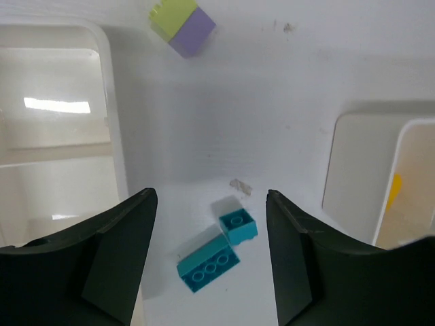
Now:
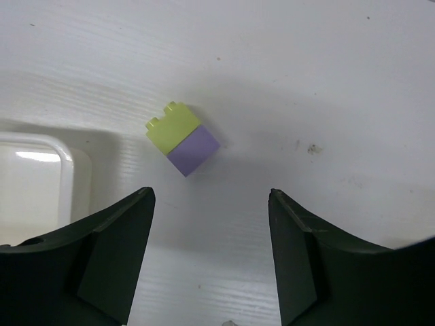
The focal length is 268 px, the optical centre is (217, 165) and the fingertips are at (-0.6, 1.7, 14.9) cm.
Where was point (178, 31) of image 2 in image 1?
out of view
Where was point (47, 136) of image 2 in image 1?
[84, 20]
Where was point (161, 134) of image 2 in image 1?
[164, 20]
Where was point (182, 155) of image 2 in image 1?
[182, 41]
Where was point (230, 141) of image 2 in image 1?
[219, 25]
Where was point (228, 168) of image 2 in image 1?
[219, 49]
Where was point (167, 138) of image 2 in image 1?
[169, 24]
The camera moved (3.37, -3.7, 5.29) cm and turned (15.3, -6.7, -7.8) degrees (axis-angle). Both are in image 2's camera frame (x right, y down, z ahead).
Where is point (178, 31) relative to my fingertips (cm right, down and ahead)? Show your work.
Match in image 1: out of view, so can't triangulate
Estimated depth ≈ 19.5 cm
Right of the camera = (x − centre x) × depth ÷ focal length = (178 − 217) × 19.5 ÷ 268 = -2.8 cm
Down from the camera = (y − centre y) × depth ÷ focal length = (31 − 165) × 19.5 ÷ 268 = -9.8 cm
Offset = (right, down, depth) − fingertips = (-2.8, -9.8, 19.5) − (-0.6, 1.7, 14.9) = (-2.2, -11.5, 4.6) cm
Would closing now pinch that exact spot? no
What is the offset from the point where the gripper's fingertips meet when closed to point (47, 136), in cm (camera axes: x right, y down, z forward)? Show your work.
Match in image 1: (84, 20)
Lens distortion: small
With the camera's turn undone = (84, 20) rotated by (-15.3, 6.7, 7.8) degrees = (145, 95)
Shift in x = 145 − 47 = 98 px
Pixels from centre = 145 − 217 = -72 px
Depth = (focal length × move right − pixels from centre × move ahead) ÷ shift = (268 × 3.37 − (-72) × 5.29) ÷ 98 = (903.16 − (-380.88)) ÷ 98 = 1284.04 ÷ 98 = 13.1 cm
Right of the camera = (x − centre x) × depth ÷ focal length = (47 − 217) × 13.1 ÷ 268 = -8.3 cm
Down from the camera = (y − centre y) × depth ÷ focal length = (136 − 165) × 13.1 ÷ 268 = -1.4 cm
Offset = (right, down, depth) − fingertips = (-8.3, -1.4, 13.1) − (-0.6, 1.7, 14.9) = (-7.7, -3.1, -1.8) cm
Would closing now pinch that exact spot? no
